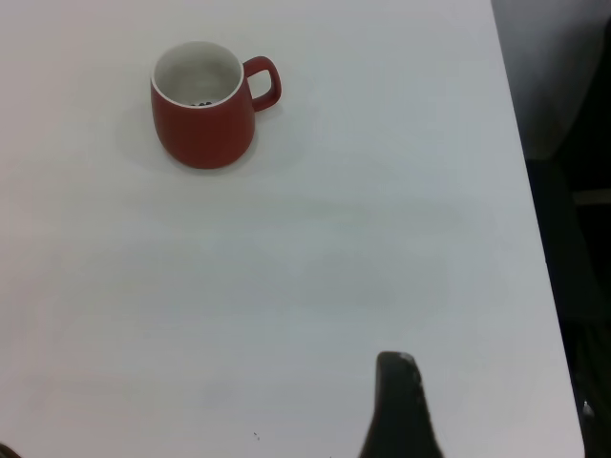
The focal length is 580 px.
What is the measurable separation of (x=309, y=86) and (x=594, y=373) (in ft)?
1.554

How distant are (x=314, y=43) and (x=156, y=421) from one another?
0.419 m

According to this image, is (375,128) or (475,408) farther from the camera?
(375,128)

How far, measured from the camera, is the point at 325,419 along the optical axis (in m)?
0.448

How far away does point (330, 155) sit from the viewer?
0.566m

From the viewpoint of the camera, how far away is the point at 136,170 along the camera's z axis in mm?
553

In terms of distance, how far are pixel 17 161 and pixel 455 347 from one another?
1.421ft

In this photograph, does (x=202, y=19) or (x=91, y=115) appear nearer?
(x=91, y=115)

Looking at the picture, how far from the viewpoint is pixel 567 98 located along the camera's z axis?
108.8 centimetres

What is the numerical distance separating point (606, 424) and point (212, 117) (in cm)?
55.9

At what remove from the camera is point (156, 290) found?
0.495 m

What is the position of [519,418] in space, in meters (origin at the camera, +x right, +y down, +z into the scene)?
(0.169, 0.142, 0.451)

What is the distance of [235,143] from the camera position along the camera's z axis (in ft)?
1.756

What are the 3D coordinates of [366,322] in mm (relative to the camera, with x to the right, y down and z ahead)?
(55, 75, 485)

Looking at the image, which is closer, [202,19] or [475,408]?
[475,408]

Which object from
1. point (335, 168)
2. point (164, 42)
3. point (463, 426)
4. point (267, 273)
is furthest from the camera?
point (164, 42)

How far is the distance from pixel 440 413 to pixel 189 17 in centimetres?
48.8

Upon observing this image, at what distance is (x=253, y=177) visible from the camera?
552 millimetres

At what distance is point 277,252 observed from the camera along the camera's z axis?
0.515m

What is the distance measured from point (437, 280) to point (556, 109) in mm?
768

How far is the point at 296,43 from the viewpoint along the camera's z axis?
25.05 inches

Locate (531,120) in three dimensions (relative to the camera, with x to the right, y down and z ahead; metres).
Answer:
(0.454, -0.223, 1.151)

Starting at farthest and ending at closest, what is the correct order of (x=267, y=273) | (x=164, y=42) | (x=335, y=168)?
(x=164, y=42)
(x=335, y=168)
(x=267, y=273)
